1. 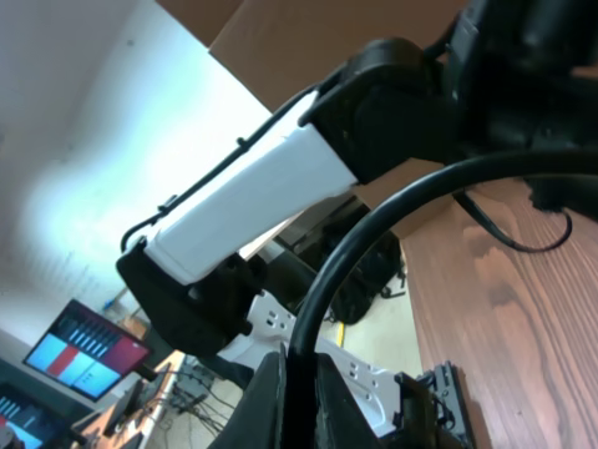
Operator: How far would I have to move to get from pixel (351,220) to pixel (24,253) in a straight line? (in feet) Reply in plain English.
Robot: That's roughly 8.6 feet.
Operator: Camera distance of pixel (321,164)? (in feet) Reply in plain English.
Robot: Pixel (321,164) sits about 0.8 feet away.
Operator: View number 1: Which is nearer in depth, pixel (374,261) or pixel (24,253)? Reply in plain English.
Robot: I'd say pixel (374,261).
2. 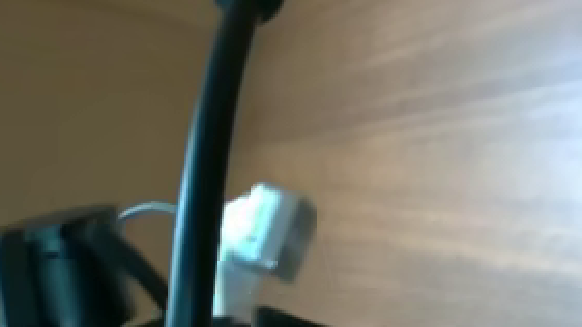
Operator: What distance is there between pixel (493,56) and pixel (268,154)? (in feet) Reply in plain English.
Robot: Around 1.2 feet, point to point.
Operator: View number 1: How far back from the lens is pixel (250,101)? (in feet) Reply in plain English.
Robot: Estimated at 7.8 feet.
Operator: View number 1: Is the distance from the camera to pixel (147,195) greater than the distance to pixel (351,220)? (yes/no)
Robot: yes
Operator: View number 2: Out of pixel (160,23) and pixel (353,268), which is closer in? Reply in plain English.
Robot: It looks like pixel (353,268) is nearer.
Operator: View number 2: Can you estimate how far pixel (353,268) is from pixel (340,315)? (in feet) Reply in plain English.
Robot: About 0.2 feet apart.
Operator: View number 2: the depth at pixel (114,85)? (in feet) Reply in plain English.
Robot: Close to 3.0 feet.
